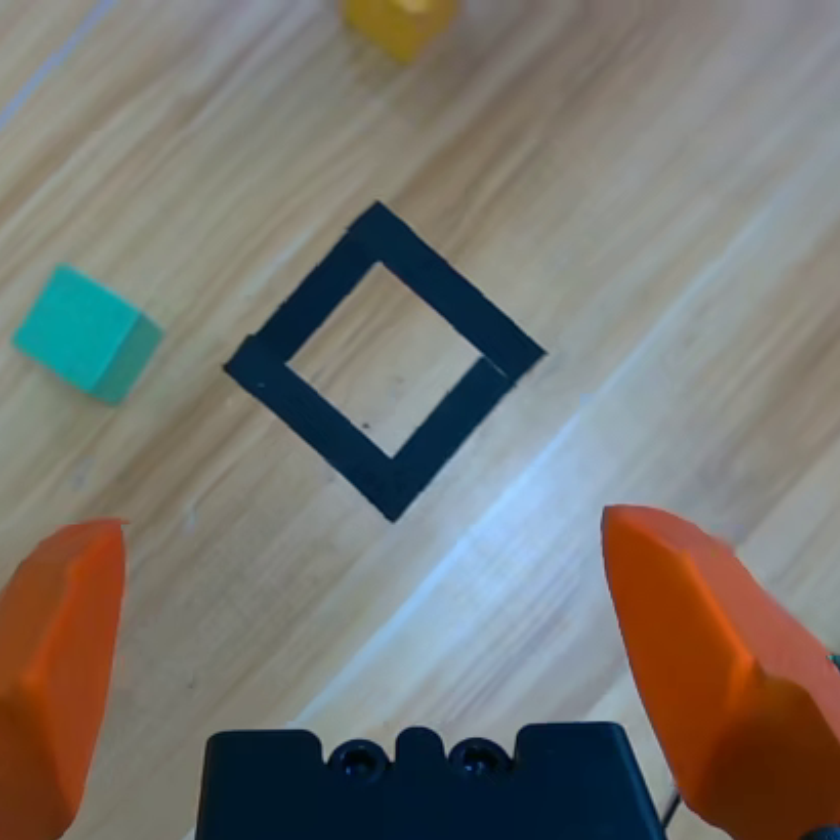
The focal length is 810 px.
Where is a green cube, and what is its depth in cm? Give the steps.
Location: (87, 332)
Endpoints: (35, 302), (141, 369)
Size in pixels = √((141 − 35)² + (369 − 302)²) = 125 px
True size ≈ 5.1 cm
Depth = focal length × true size ÷ size in pixels = 810 × 5.1 ÷ 125 = 33.0 cm
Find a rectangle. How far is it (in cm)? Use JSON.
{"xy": [459, 283], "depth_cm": 35.8}
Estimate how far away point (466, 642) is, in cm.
35.5
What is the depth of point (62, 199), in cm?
36.7
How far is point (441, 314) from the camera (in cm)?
35.8
